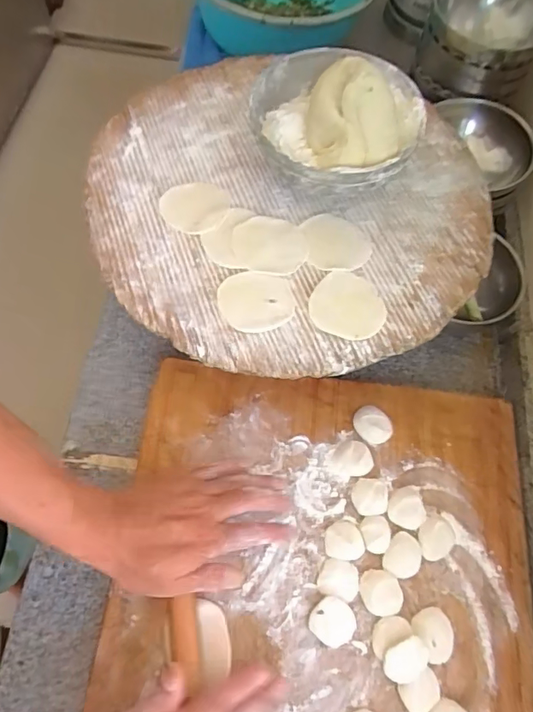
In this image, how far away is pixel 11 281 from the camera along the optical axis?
6.034ft

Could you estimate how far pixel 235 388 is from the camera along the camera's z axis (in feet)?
1.77

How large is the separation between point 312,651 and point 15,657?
26.6cm

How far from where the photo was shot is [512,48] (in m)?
0.59

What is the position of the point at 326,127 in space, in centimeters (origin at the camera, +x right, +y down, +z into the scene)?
(5.5, -21.1, 46.0)

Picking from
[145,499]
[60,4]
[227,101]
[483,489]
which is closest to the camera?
[145,499]

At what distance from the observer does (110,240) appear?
1.629 ft

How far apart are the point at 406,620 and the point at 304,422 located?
206 millimetres

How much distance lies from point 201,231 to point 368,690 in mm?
449

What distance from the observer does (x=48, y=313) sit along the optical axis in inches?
75.04

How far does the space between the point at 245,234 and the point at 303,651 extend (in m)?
0.39

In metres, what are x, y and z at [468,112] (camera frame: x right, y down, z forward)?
(0.248, -0.299, 0.611)

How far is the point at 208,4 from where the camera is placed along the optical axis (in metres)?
0.75

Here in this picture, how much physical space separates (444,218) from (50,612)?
0.55 meters

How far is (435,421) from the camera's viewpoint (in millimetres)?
536

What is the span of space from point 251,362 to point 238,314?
52 mm

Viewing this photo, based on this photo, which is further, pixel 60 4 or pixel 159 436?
pixel 60 4

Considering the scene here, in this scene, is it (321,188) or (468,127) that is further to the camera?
(468,127)

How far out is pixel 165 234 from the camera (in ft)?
1.65

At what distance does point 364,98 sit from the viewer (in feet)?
1.44

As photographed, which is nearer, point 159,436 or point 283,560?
point 283,560

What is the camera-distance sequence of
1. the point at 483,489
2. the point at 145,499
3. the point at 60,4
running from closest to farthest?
the point at 145,499 < the point at 483,489 < the point at 60,4

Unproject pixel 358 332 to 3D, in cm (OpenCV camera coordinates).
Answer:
(8.5, -2.2, 46.1)
